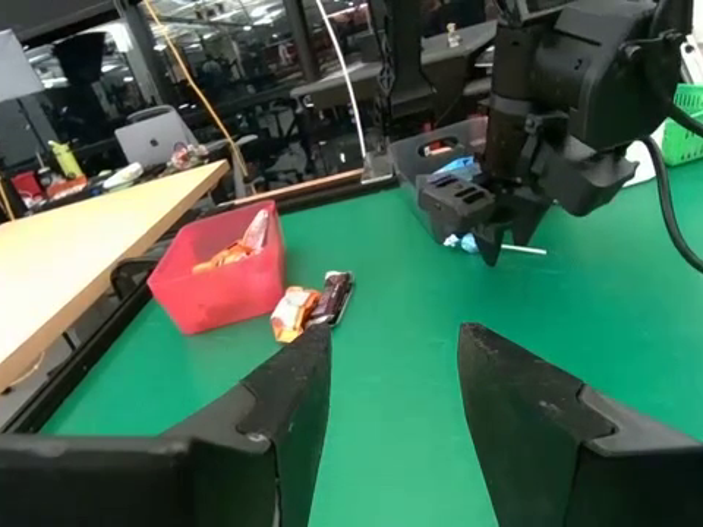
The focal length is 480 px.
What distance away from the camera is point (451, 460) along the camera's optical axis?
0.268 meters

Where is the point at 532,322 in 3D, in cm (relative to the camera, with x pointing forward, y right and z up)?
(35.8, 13.5, -4.5)

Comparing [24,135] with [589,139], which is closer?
[589,139]

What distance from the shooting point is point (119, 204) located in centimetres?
111.2

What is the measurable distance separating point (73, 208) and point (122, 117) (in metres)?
1.750

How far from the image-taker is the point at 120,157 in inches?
101.03

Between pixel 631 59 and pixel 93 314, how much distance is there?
0.653 m

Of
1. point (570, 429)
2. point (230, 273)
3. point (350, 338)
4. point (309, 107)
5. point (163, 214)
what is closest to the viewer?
point (570, 429)

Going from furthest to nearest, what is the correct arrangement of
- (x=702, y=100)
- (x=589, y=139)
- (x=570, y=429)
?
(x=702, y=100) → (x=589, y=139) → (x=570, y=429)

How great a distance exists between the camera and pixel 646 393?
0.275m

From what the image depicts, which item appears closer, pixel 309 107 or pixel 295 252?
pixel 295 252

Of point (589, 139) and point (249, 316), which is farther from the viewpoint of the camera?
point (249, 316)

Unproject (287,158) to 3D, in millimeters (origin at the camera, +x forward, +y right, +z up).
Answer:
(3077, -416, 678)

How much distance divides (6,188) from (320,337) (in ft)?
7.809

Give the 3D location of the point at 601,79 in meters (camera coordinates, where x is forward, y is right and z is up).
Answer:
(0.262, 0.136, 0.100)

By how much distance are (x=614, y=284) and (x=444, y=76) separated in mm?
728

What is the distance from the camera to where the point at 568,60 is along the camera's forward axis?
281 mm

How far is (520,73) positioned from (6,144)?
287.5 centimetres

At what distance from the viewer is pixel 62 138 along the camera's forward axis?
8.740ft

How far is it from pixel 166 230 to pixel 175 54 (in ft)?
7.127

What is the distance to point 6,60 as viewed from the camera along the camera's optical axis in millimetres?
1959

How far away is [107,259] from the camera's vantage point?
72.8cm

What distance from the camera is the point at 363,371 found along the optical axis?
358mm
